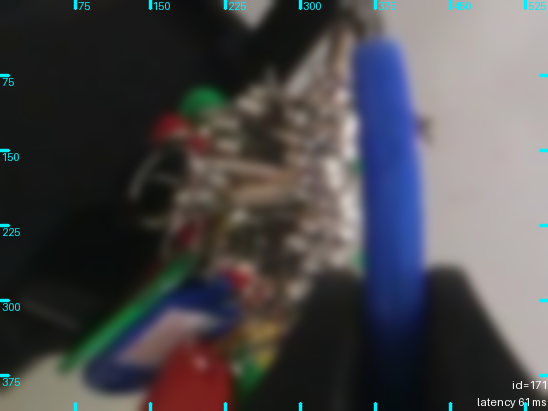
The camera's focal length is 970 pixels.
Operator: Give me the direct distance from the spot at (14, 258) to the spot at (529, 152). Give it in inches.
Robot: 10
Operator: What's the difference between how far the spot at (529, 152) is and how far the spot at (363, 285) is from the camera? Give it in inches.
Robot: 13
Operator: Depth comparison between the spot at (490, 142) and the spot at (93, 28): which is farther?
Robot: spot at (490, 142)
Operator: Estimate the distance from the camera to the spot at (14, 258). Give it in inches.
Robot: 11
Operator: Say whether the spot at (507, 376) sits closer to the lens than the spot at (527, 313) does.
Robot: Yes.
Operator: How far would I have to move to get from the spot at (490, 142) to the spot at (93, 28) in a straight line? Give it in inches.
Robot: 8
